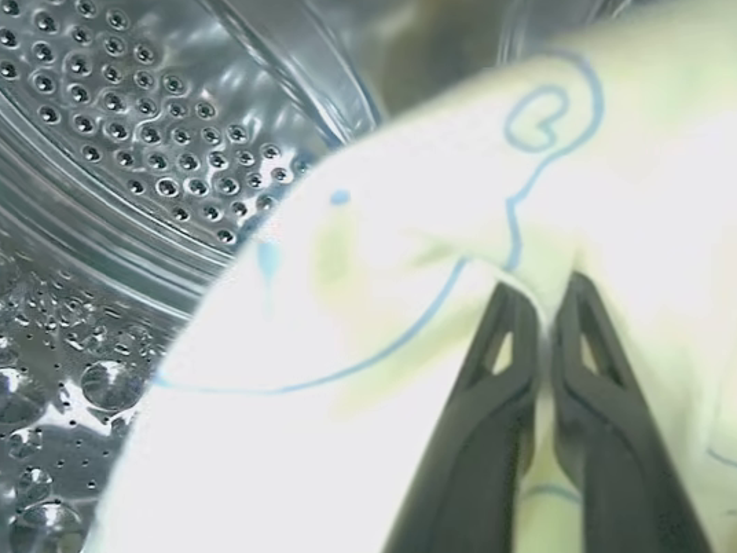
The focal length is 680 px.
What's the depth of the spot at (81, 99) in this frame, in millimeters? Answer: Around 340 mm
Give me the range from the camera to the spot at (164, 99). Use millimeters. Answer: Around 337 mm
Between the spot at (164, 99) and the spot at (61, 374), what's the distance, in millimeters? Answer: Around 127 mm
Give me the range from the camera to the spot at (61, 374). Use millimeters. Answer: Around 332 mm
Quick check: how far is the spot at (226, 120) from the spot at (150, 40), in millimeters? Answer: Around 47 mm
how far is it the spot at (161, 230) to the spot at (81, 99)
Use millimeters. Answer: Around 75 mm
distance camera the spot at (161, 230)
Use millimeters. Answer: Around 381 mm
